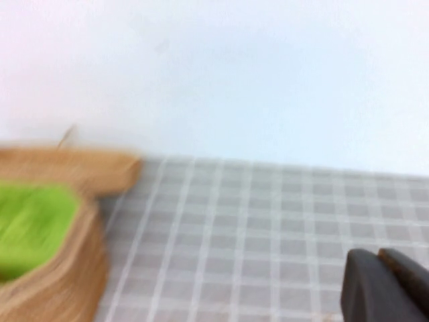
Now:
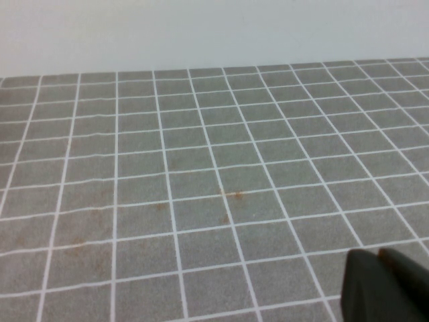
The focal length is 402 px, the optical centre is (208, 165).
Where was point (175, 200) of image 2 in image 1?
[277, 314]
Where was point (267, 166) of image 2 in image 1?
hidden
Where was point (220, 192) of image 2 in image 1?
[312, 312]
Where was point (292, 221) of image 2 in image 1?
out of view
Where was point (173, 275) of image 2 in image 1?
out of view
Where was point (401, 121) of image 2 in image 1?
out of view
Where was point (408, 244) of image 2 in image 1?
out of view
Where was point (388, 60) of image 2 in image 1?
out of view
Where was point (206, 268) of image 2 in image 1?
out of view
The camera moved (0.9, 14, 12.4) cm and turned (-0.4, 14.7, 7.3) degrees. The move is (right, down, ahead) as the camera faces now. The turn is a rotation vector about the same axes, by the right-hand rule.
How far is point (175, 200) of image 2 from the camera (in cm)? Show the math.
Same point in image 1: (277, 314)
Lens distortion: small
Corrected for the turn = (277, 314) rotated by (0.4, -14.7, -7.3) degrees = (191, 305)
Shift in y = 305 − 200 = 105 px
Pixels from centre = 305 − 165 = 140 px
Depth = (focal length × move down − pixels from centre × move ahead) / shift = (402 × 14 − 140 × 12.4) / 105 = (5628 − 1736) / 105 = 3892 / 105 = 37.1 cm
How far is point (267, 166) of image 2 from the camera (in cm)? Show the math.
Same point in image 1: hidden, so can't triangulate
Depth ≈ 42.7 cm
